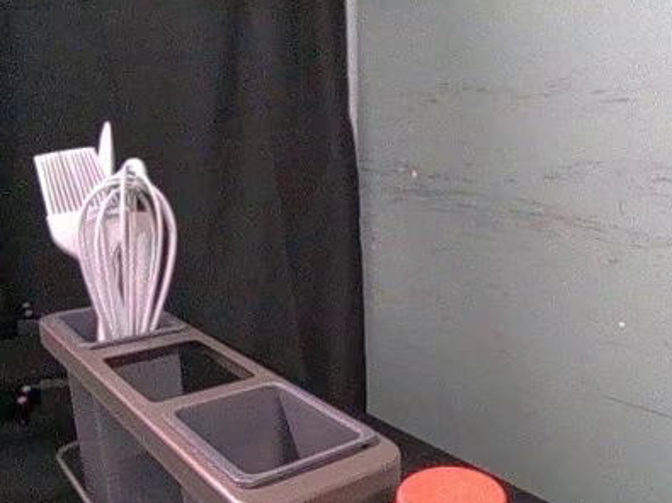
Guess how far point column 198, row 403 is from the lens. About 0.248 m.
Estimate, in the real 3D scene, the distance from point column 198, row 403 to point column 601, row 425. About 0.625 m, straight-line.
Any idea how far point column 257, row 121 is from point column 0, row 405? Looks like 0.618 m.
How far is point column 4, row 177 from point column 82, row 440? They're about 0.584 m apart.
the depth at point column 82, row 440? I'd say 0.364 m.
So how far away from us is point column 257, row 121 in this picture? Approximately 0.965 m.
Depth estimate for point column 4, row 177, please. 0.849 m from the camera.
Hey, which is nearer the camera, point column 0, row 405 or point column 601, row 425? Point column 0, row 405 is the nearer one.
